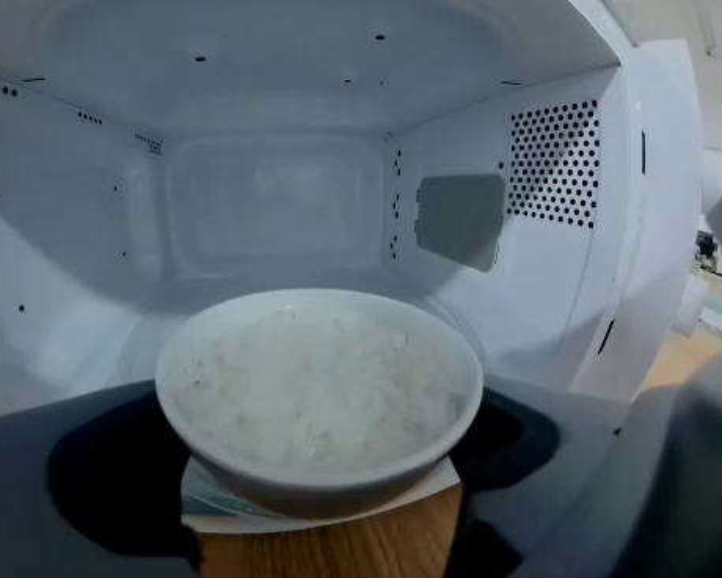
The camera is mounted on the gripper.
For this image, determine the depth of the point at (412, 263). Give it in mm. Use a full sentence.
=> The range from the camera to the point at (412, 263) is 266 millimetres.
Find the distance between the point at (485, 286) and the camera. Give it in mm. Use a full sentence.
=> Looking through the camera, the point at (485, 286) is about 173 millimetres away.
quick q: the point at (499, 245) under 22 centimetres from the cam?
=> Yes
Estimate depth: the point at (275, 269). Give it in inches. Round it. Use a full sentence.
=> The camera is separated from the point at (275, 269) by 11 inches.
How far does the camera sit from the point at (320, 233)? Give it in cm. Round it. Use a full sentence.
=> In camera coordinates, the point at (320, 233) has a depth of 29 centimetres.
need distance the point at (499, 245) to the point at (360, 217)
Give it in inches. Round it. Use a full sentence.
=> From the point at (499, 245) to the point at (360, 217) it is 7 inches.
